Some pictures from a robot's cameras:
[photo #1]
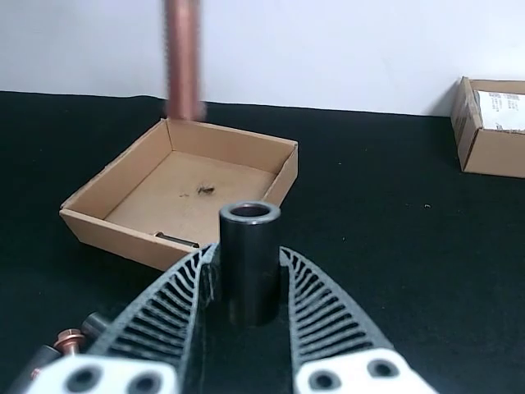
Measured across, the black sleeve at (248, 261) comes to 1.9 cm.
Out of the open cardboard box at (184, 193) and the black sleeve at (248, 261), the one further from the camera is the open cardboard box.
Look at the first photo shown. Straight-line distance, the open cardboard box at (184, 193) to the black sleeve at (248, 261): 27.3 cm.
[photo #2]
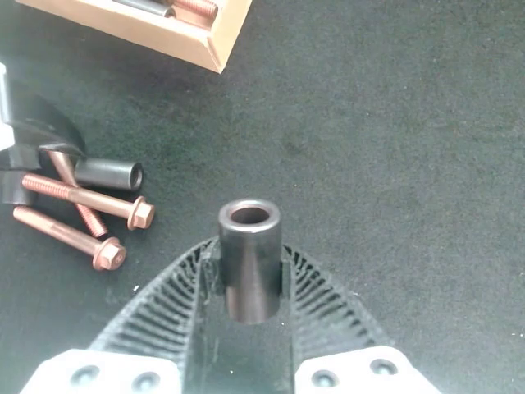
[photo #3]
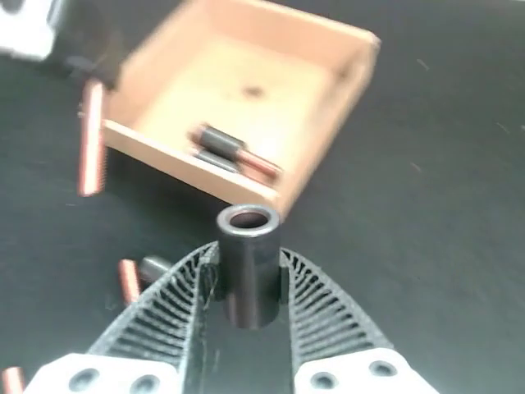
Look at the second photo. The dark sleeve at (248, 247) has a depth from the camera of 11.4 cm.
